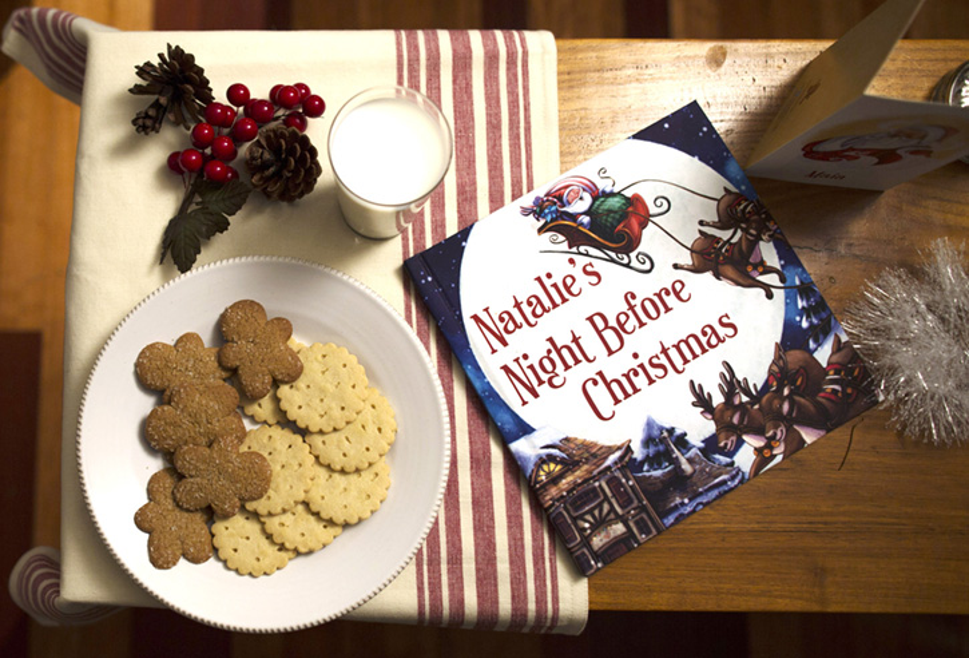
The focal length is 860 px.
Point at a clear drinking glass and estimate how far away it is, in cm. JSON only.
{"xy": [388, 158], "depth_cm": 50.2}
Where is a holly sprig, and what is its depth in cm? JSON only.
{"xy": [214, 147], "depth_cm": 53.2}
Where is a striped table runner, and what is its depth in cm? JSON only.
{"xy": [484, 175], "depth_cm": 56.9}
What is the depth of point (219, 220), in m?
0.538
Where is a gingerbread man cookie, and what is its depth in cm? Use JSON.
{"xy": [173, 526], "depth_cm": 51.1}
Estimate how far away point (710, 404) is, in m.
0.558
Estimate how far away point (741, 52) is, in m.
0.592
